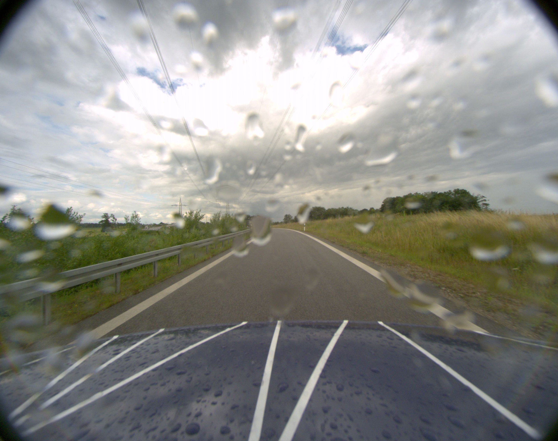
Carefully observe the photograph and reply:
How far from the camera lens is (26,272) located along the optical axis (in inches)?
193

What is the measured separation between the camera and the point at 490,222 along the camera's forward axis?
8649 millimetres

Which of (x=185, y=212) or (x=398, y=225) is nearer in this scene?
(x=398, y=225)

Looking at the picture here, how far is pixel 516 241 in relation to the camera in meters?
7.49

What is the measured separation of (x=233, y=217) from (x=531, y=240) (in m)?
32.4

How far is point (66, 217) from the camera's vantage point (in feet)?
26.9

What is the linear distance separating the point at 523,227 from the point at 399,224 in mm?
7920

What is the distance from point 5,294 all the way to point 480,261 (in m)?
13.7

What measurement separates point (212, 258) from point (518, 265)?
11334 mm

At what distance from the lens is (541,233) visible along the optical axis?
23.9 ft

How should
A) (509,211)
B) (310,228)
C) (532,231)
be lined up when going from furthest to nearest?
1. (310,228)
2. (509,211)
3. (532,231)

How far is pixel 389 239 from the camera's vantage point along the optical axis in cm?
1271

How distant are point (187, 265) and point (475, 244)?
11.5 metres

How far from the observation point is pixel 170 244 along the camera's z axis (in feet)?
34.0

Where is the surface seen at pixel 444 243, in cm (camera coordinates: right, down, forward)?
(793, 102, 946)

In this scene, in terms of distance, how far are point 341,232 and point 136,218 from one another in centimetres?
1873

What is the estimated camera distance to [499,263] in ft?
22.5

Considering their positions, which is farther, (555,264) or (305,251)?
(305,251)

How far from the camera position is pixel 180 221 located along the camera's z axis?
17697 mm

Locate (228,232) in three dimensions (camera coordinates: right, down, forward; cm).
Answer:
(-576, 115, 2194)

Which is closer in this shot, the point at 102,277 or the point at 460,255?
the point at 102,277

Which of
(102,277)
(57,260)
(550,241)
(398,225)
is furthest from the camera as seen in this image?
(398,225)

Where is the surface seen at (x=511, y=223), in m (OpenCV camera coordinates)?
(9.53, 0.03, 8.06)
